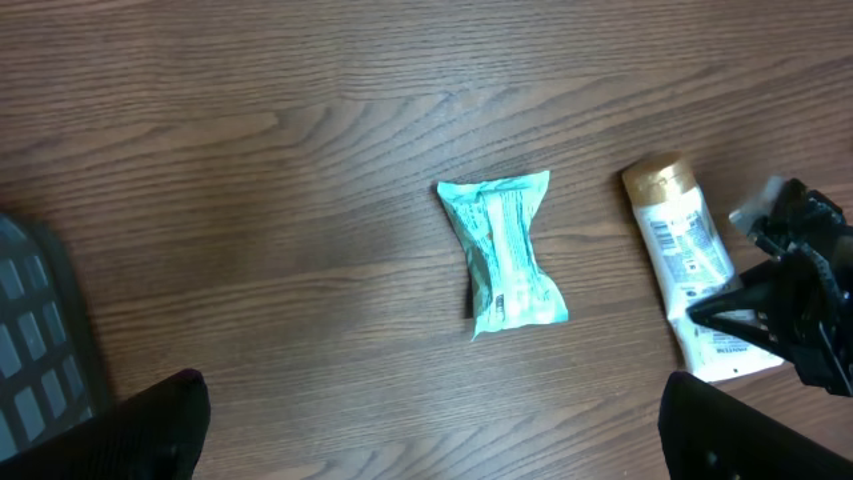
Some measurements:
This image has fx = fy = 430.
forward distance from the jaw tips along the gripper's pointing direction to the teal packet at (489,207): 243 millimetres
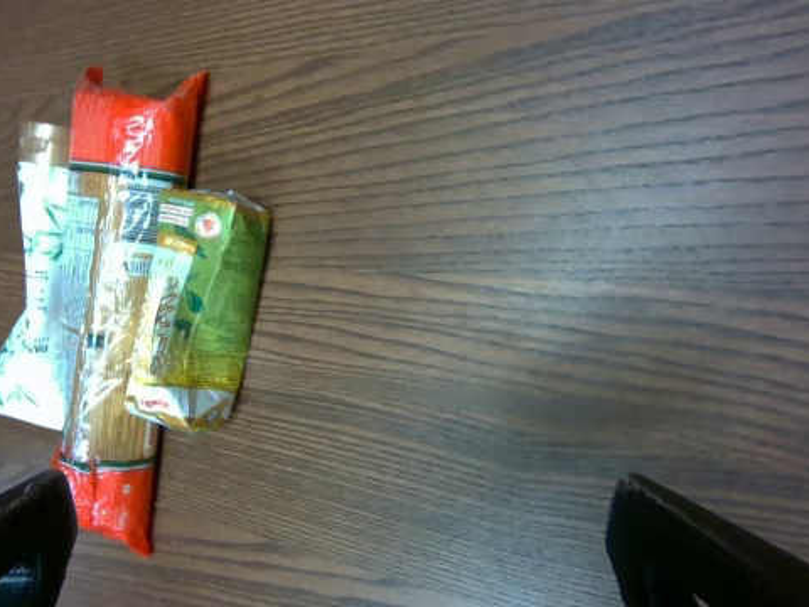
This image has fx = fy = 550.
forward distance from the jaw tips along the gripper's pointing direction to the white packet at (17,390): 248 millimetres
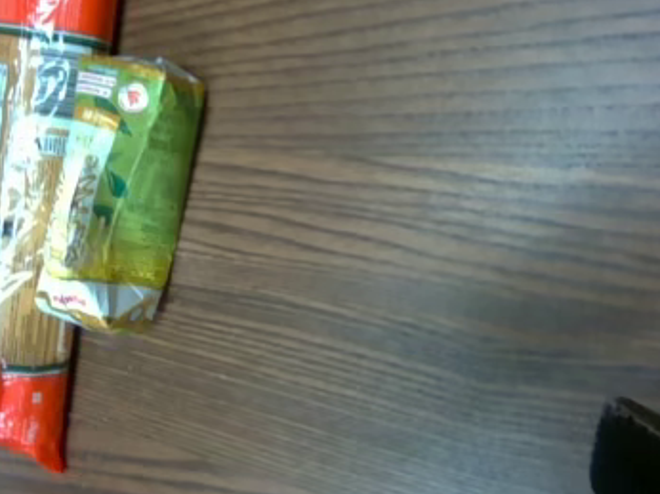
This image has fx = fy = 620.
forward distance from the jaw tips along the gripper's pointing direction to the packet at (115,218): 196 millimetres
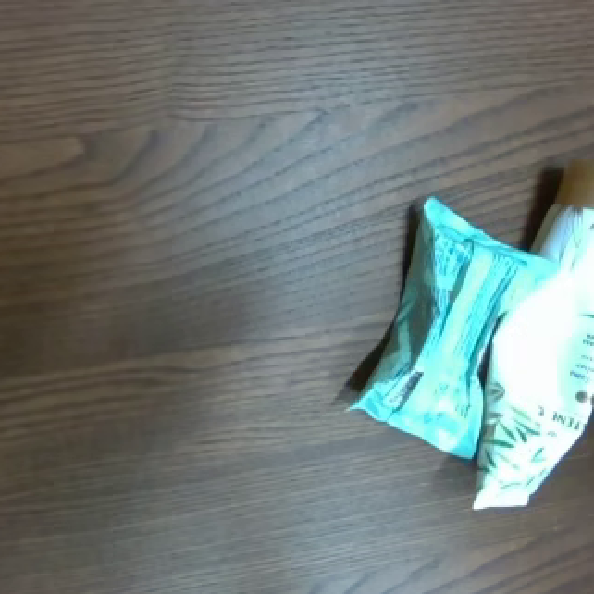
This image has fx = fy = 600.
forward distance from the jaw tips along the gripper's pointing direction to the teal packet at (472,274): 231 millimetres
